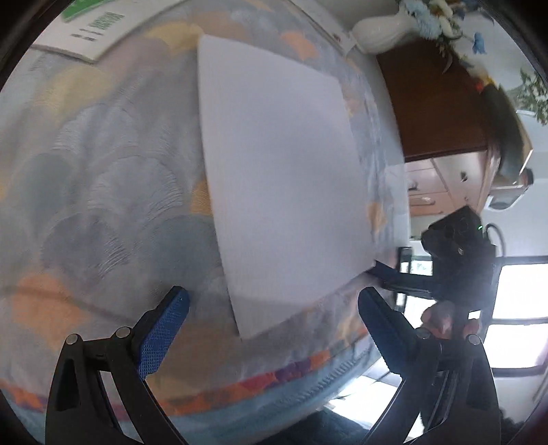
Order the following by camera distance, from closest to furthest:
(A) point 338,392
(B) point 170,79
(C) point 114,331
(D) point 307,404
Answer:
(C) point 114,331, (B) point 170,79, (D) point 307,404, (A) point 338,392

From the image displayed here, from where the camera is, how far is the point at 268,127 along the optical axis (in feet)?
0.49

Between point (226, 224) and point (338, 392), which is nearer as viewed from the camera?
point (226, 224)

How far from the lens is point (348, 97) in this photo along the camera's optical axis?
232 mm

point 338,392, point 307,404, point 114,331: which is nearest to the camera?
point 114,331

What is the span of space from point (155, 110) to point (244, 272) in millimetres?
119

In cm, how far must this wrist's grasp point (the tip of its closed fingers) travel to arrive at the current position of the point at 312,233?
6.3

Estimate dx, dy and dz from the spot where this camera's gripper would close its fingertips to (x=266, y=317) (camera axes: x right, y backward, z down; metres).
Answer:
(-0.004, -0.013, 0.031)

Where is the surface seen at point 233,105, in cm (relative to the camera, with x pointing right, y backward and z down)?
(-2.7, -13.1, -8.8)

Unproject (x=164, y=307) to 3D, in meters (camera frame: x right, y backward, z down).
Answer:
(-0.047, -0.079, 0.035)

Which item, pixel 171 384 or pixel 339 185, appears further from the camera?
pixel 339 185

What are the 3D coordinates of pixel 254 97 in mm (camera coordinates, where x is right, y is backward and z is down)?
(-13, -142, -102)

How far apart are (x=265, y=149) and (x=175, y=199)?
0.08 meters

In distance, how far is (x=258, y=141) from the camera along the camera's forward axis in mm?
143

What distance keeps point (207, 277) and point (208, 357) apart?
56mm

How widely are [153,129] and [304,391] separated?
0.26 m

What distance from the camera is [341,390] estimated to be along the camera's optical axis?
0.711 feet

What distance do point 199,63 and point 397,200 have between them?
35.1 cm

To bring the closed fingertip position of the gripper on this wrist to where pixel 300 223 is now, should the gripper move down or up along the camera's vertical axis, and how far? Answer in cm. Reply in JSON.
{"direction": "up", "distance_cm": 3.8}

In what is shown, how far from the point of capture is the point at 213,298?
12.1cm

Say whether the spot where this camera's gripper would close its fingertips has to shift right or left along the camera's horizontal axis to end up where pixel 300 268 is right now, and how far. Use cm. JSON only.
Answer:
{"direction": "right", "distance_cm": 2.3}

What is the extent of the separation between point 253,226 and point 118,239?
0.09m

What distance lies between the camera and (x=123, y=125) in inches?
3.43

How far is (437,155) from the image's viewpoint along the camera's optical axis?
0.32 m

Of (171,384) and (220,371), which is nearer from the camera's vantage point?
(171,384)

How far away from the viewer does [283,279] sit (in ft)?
0.51

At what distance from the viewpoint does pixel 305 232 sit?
0.17 m
